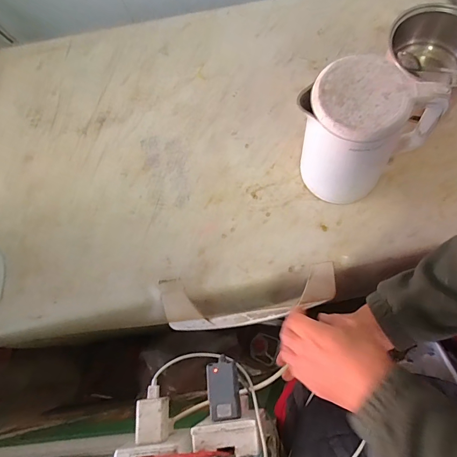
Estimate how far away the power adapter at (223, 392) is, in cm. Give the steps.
Edge pixels: (221, 355), (225, 421)
True span ≈ 9.1 cm
Span in the image = sqrt((225 - 221)^2 + (421 - 355)^2) = 66 px
Focal length ≈ 350 px
Depth = focal length * true span / span in the image = 350 * 9.1 / 66 = 48.3 cm
